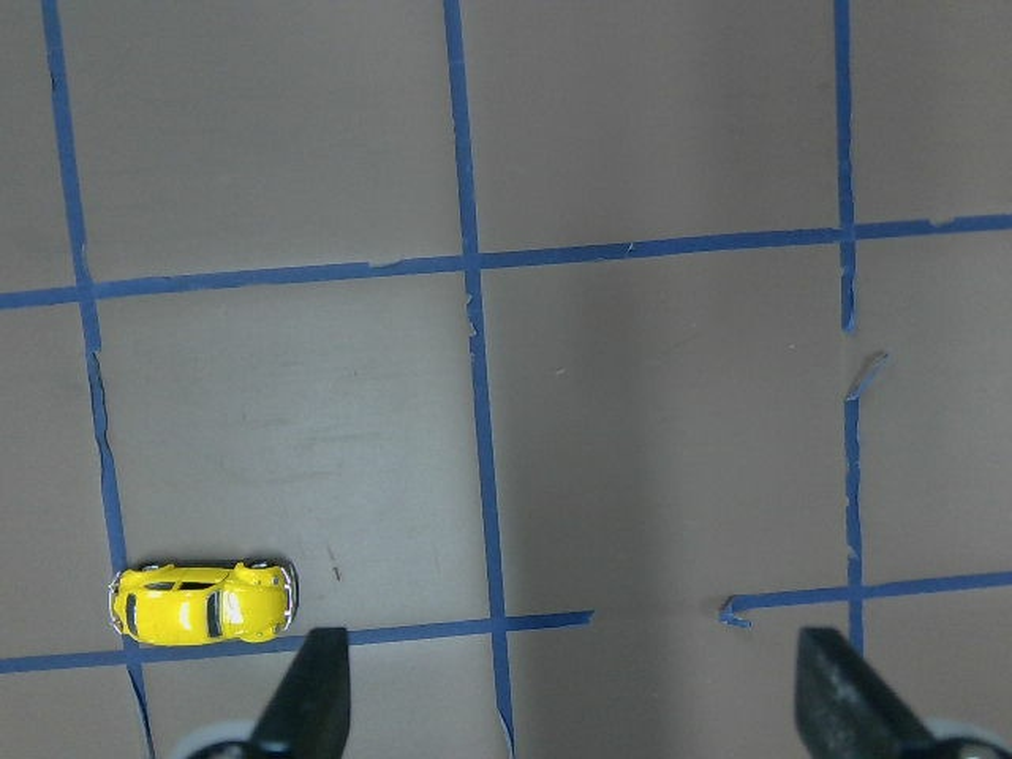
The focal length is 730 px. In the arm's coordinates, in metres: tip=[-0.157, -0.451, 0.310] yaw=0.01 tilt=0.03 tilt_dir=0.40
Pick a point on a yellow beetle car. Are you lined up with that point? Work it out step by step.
Yellow beetle car: pixel (163, 604)
Going straight down, the gripper lands at: (515, 425)
Gap right in the image ≈ -0.216 m
Gap up in the image ≈ -0.103 m
Image right, in the arm's axes = (cos(yaw), sin(yaw)) = (cos(0.01), sin(0.01)) = (1.000, 0.010)
Image up, in the arm's axes = (-sin(yaw), cos(yaw)) = (-0.010, 1.000)
Move = gap right × image right + gap up × image up = -0.216 × (1.000, 0.010) + (-0.103) × (-0.010, 1.000) = (-0.215, -0.105) m
Goal = tip + move = (-0.157, -0.451) + (-0.215, -0.105) = (-0.372, -0.556) m
Length of the move = √((-0.215)² + (-0.105)²) = 0.239 m
Lined up (within 0.02 m)? 0.239 ≥ 0.02, so no
